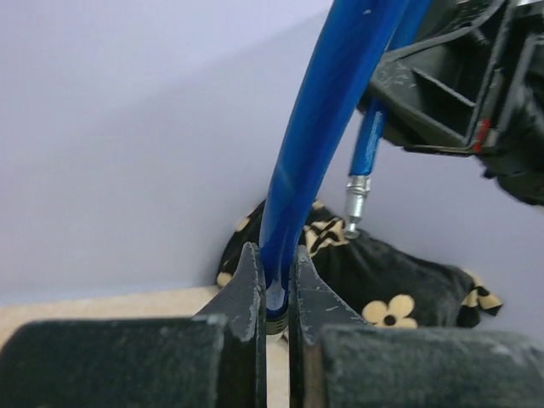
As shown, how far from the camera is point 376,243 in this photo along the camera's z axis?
823mm

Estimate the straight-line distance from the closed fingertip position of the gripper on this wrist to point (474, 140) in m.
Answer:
0.138

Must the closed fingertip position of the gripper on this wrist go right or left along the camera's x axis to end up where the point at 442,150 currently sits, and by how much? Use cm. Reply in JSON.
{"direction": "right", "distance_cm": 10.5}

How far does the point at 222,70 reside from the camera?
2.816ft

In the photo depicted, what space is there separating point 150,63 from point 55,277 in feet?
1.529

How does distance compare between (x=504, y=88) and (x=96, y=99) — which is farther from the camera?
(x=96, y=99)

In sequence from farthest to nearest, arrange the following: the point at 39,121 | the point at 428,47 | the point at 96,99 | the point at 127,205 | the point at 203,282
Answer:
1. the point at 203,282
2. the point at 127,205
3. the point at 96,99
4. the point at 39,121
5. the point at 428,47

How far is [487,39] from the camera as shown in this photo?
0.208 metres

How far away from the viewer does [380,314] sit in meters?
0.730

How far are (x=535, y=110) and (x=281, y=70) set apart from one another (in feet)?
2.645

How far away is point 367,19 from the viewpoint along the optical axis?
7.4 cm

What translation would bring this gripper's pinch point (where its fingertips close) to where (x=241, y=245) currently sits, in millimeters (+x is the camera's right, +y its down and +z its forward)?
(-84, 92, 844)

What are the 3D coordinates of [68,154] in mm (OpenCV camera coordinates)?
(-375, -92, 680)

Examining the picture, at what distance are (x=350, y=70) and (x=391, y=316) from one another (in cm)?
72.7

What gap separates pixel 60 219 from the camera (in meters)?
0.705

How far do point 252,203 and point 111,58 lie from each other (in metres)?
0.540

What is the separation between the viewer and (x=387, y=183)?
3.176ft

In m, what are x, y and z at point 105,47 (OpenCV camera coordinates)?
(-0.300, -0.284, 0.666)

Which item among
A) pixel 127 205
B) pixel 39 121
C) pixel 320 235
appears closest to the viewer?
pixel 39 121

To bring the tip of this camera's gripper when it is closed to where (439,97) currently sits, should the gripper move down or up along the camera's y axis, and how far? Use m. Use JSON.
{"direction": "up", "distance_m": 0.080}

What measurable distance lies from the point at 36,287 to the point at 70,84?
38.9 centimetres

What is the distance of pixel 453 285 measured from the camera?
76.8cm

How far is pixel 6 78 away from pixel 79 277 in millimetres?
397

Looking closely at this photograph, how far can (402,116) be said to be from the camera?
0.199m

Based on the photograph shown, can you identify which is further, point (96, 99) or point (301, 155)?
point (96, 99)

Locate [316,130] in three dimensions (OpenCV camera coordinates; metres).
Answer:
(0.011, -0.017, 0.087)

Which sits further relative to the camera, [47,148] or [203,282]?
[203,282]
